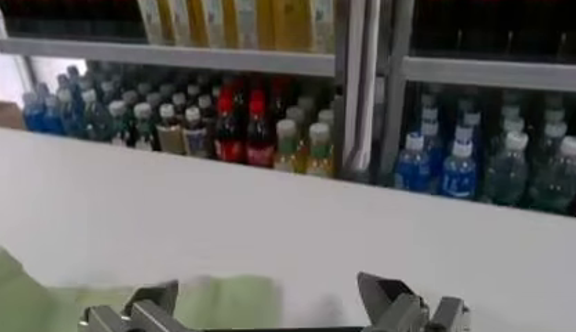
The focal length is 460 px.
[request] From where this photo was taken, how far away is the spot at pixel (79, 33)?
[A] 58.0 centimeters [B] 180.5 centimeters [C] 102.3 centimeters [D] 32.9 centimeters
[reply] C
[request] From where this photo was taken, how far away is the spot at pixel (419, 91)?
[A] 168.8 centimeters [B] 98.1 centimeters [C] 500.3 centimeters [D] 290.6 centimeters
[reply] B
[request] From where this photo was taken, how far away is the spot at pixel (354, 61)?
[A] 42.8 centimeters [B] 202.6 centimeters [C] 71.8 centimeters [D] 120.6 centimeters
[reply] C
[request] From where this photo was taken, how far away is the spot at pixel (39, 280)?
[A] 14.8 centimeters [B] 48.1 centimeters [C] 26.6 centimeters [D] 8.2 centimeters
[reply] C
[request] From where this photo was taken, how far away is the spot at pixel (177, 206)?
[A] 32.4 centimeters [B] 12.6 centimeters [C] 20.2 centimeters
[reply] A
